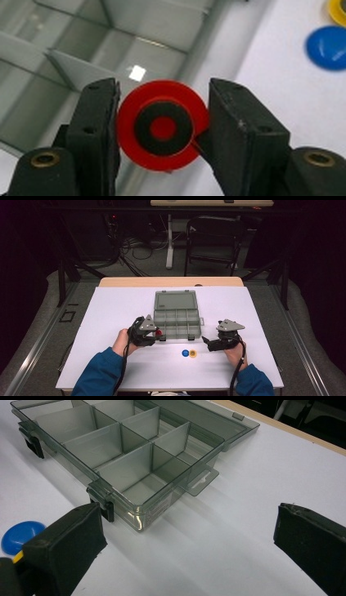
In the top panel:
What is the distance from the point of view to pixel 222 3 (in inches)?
7.02

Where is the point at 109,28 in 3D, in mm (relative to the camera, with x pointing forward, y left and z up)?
(212, 40, 44)

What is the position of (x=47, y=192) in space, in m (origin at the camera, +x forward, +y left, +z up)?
(0.058, 0.022, -0.017)

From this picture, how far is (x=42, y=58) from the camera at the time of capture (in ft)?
0.57

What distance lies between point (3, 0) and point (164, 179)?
171 millimetres

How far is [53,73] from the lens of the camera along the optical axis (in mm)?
172

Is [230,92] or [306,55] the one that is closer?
[230,92]

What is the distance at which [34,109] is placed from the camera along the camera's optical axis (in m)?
0.17

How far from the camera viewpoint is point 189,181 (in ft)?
0.56

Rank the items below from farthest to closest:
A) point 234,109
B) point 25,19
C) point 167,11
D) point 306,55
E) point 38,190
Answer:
point 25,19 → point 306,55 → point 167,11 → point 234,109 → point 38,190

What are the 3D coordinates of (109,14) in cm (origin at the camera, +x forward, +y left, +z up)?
(20.2, 3.8, 5.0)

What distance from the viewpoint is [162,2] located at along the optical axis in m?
0.17

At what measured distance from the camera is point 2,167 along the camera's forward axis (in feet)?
0.60

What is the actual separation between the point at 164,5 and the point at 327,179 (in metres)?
0.13

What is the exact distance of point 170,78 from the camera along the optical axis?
0.649ft

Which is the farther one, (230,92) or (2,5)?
(2,5)

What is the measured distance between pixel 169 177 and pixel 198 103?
0.279ft

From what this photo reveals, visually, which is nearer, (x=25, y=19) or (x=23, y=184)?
(x=23, y=184)

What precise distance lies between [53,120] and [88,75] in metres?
0.04

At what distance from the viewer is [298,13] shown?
21.2cm

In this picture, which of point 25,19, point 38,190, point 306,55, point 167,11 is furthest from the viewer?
point 25,19

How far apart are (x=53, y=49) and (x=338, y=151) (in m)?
0.15

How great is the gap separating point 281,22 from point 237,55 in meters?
0.04
